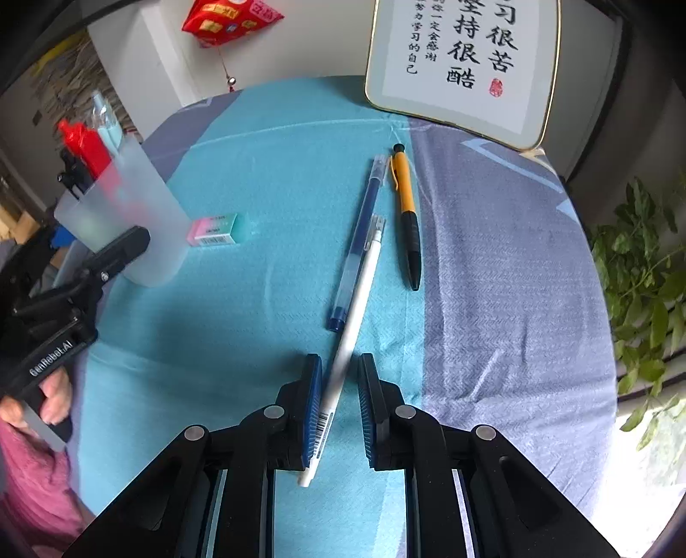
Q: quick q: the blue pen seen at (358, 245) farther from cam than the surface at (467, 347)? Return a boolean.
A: true
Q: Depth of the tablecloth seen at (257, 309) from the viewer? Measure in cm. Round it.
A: 15 cm
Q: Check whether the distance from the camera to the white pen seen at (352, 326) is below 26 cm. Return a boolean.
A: true
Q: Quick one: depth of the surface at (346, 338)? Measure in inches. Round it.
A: 5 in
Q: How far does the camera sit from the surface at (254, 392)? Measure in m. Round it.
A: 0.13 m
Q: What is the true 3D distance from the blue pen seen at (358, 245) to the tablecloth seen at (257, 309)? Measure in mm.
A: 70 mm
